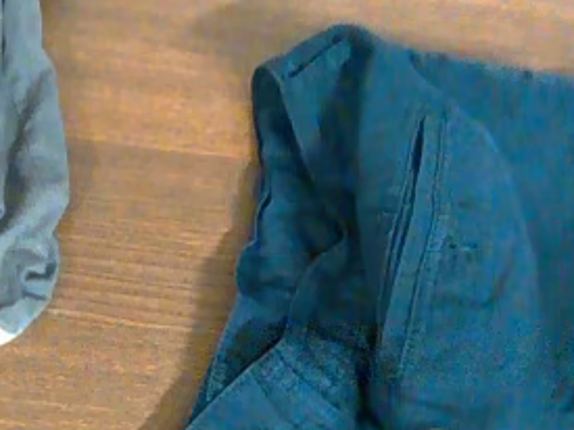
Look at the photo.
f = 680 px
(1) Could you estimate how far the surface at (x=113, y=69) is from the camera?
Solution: 0.396 m.
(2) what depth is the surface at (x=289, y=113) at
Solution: 0.382 m.
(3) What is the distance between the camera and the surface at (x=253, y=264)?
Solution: 0.377 m.
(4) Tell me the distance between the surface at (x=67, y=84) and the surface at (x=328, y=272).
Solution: 0.185 m.
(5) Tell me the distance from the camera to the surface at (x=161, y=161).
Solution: 0.390 m.
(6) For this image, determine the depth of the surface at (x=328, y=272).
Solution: 0.378 m.
